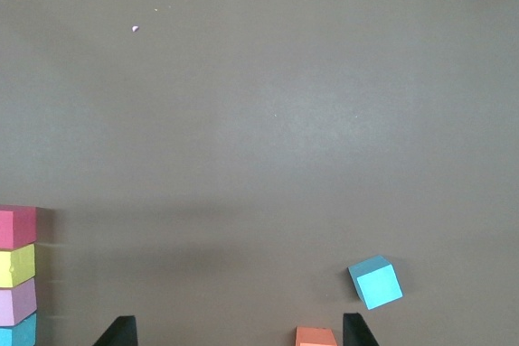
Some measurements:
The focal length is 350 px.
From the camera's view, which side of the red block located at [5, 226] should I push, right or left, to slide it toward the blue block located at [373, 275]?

Left

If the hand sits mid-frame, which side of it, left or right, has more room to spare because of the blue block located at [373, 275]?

Left

